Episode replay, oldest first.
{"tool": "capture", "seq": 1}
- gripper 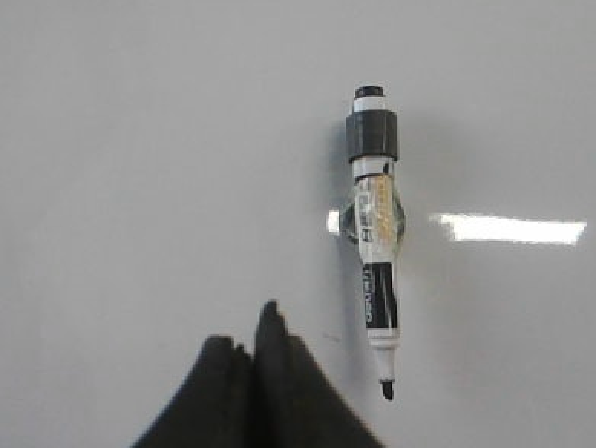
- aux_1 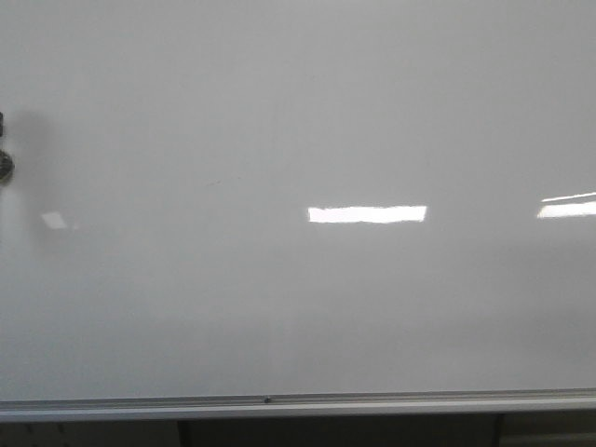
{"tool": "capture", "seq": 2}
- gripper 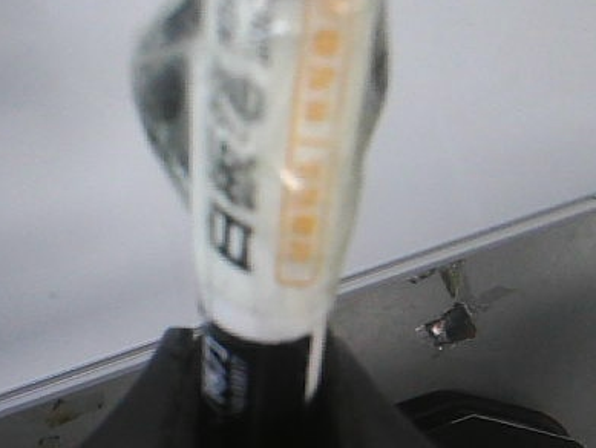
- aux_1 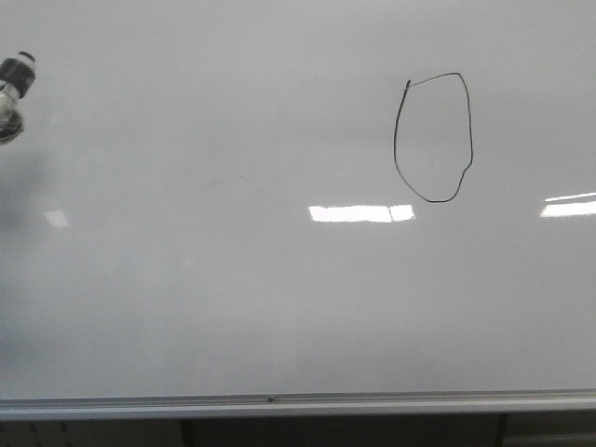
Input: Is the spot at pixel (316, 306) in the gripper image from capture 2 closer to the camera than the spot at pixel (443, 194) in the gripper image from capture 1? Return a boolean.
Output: True
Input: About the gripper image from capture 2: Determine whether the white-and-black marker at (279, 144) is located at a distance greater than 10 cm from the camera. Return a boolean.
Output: False
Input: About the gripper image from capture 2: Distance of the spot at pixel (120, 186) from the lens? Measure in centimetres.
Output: 21.9 cm.
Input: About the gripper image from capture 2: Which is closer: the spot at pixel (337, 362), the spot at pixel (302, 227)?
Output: The spot at pixel (302, 227).
